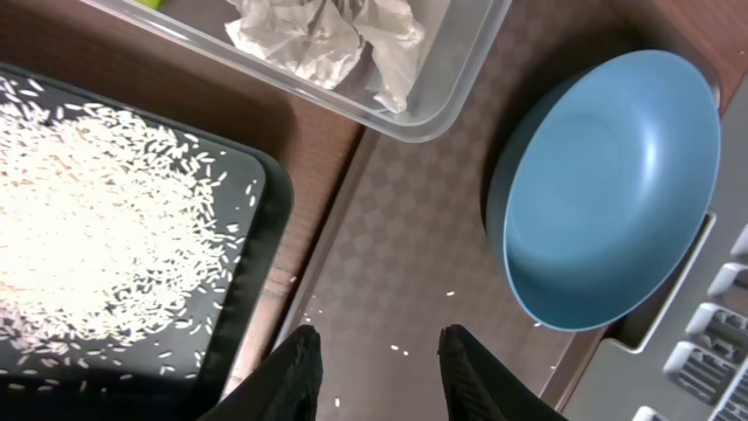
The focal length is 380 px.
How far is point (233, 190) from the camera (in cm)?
21.6
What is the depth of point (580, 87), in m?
0.261
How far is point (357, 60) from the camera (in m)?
0.163
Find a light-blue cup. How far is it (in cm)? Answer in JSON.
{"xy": [603, 180], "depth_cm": 31.5}
